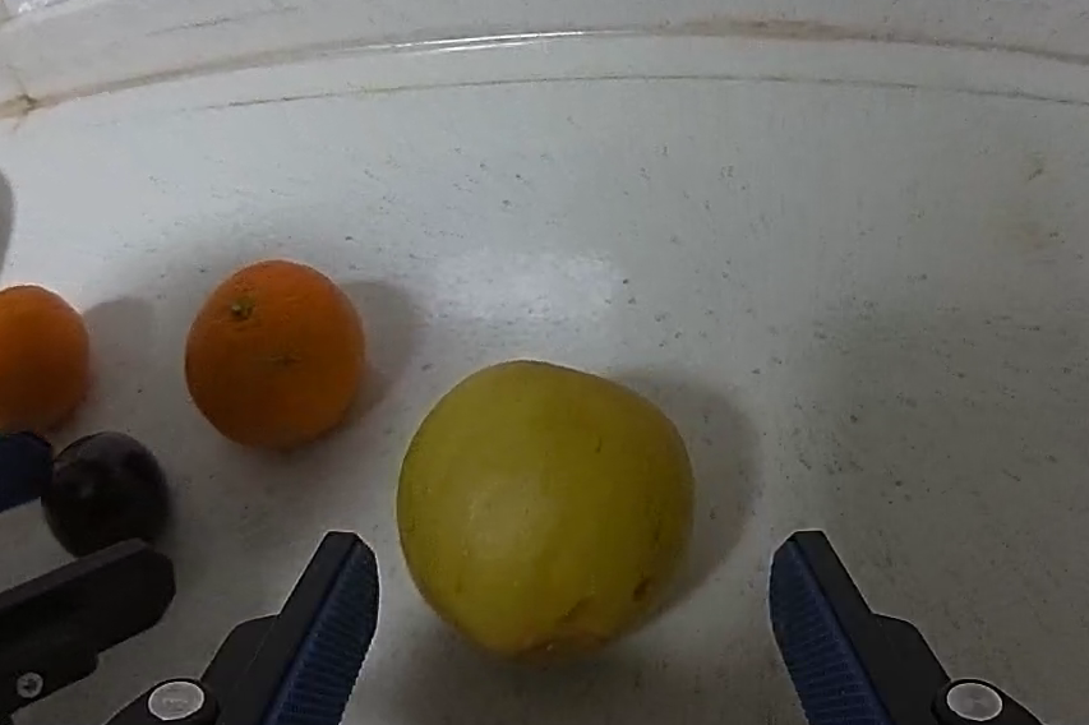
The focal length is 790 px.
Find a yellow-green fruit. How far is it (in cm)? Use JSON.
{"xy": [544, 483], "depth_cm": 11.1}
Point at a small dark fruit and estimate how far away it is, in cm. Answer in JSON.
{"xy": [104, 494], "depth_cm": 14.3}
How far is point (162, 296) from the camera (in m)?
0.210
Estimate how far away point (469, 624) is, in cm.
11.5
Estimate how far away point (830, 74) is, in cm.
24.3
